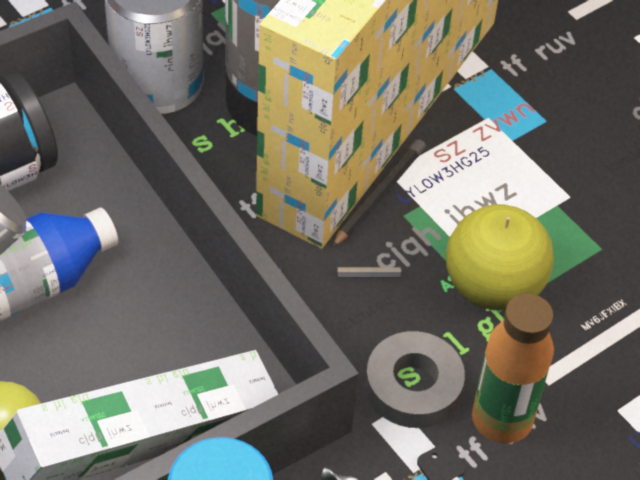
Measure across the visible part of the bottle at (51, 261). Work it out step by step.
Physical size ≈ 5.7 cm
Endpoints: (31, 217), (65, 290)
Size in the image = sqrt((65 - 31)^2 + (290 - 217)^2) = 81 px
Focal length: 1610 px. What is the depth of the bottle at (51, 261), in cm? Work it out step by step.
Distance from the camera = focal length * physical size / size in the image = 1610 * 5.7 / 81 = 113.3 cm
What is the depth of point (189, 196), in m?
1.16
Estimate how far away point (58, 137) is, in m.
1.26
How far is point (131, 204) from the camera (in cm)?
122.1
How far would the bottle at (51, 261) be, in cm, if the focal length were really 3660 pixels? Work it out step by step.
Distance from the camera = focal length * physical size / size in the image = 3660 * 5.7 / 81 = 257.6 cm
